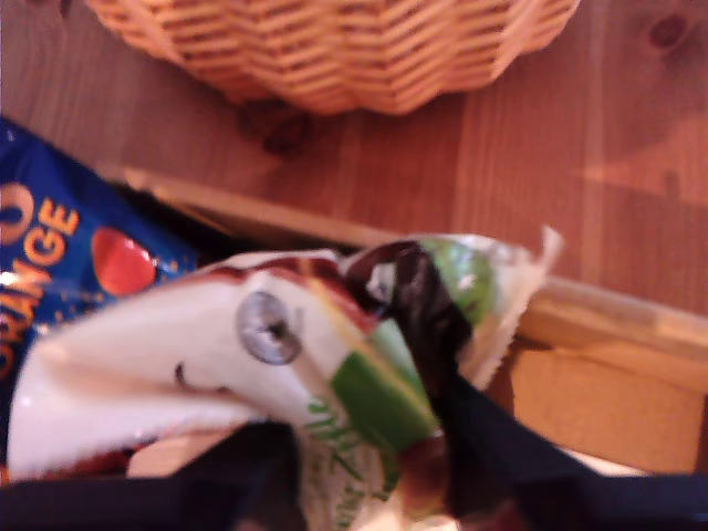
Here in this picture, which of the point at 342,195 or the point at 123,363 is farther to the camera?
the point at 342,195

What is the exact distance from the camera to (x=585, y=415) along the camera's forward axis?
0.543 feet

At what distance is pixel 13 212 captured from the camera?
108 millimetres

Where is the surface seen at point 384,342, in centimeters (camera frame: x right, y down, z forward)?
(0.4, 1.2, 8.6)

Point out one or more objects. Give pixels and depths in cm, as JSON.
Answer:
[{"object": "white bag", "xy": [222, 366], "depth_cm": 8.8}]

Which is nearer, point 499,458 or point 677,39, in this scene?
point 499,458

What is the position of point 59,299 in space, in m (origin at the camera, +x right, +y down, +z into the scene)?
(-0.068, 0.006, 0.114)

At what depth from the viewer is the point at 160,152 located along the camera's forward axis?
210 millimetres

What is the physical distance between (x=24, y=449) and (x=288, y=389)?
0.050 meters

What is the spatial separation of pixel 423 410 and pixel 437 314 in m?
0.018

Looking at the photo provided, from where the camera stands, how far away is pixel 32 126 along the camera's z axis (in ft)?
0.723

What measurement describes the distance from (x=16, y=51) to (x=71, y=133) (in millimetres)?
56

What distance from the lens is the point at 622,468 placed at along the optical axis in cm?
16.1

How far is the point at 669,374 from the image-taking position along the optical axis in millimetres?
163

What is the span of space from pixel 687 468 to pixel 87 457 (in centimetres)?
16.9

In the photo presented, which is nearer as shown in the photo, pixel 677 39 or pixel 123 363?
pixel 123 363

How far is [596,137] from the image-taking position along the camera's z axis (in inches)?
7.36

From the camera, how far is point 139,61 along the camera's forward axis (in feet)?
0.723
